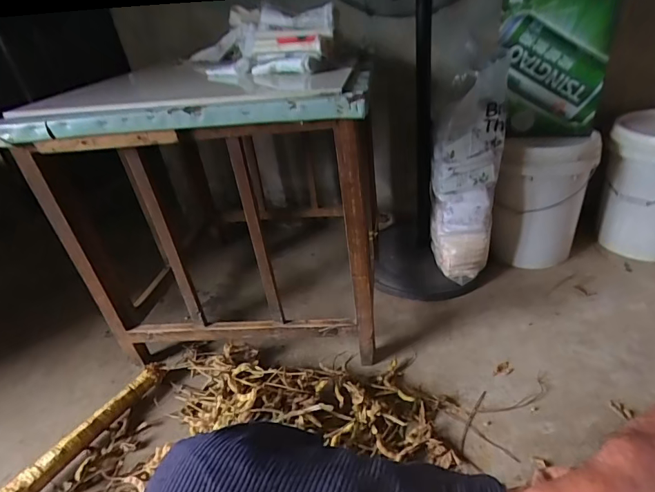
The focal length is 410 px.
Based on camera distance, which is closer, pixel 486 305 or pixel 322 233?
pixel 486 305

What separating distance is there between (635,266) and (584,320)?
0.366 metres

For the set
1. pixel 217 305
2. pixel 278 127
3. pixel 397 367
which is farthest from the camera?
pixel 217 305

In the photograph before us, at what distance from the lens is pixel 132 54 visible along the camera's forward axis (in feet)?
4.724

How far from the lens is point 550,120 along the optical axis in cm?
115.3

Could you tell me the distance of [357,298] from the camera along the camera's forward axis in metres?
0.871

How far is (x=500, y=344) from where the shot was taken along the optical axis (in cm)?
98.8

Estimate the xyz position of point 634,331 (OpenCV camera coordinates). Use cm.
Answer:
(77.0, 21.4, 97.3)

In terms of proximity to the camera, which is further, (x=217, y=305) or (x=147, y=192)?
(x=217, y=305)

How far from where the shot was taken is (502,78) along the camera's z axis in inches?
39.55

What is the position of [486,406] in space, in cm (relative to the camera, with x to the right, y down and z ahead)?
(33.5, 33.7, 83.7)

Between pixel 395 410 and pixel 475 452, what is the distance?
0.552 feet

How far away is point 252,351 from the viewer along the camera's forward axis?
3.373 feet

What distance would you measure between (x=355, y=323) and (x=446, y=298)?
36.0cm

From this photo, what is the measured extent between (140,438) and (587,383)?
0.967 meters

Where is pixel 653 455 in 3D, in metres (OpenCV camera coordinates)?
(0.222, 0.142, 0.263)

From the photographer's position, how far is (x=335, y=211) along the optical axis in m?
1.426

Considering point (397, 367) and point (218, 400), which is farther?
point (397, 367)

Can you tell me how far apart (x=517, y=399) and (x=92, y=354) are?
110.7 cm

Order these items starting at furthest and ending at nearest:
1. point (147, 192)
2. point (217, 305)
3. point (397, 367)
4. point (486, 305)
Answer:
1. point (217, 305)
2. point (486, 305)
3. point (397, 367)
4. point (147, 192)

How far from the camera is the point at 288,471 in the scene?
312 millimetres

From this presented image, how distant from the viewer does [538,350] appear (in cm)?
94.3

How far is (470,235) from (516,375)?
1.268ft
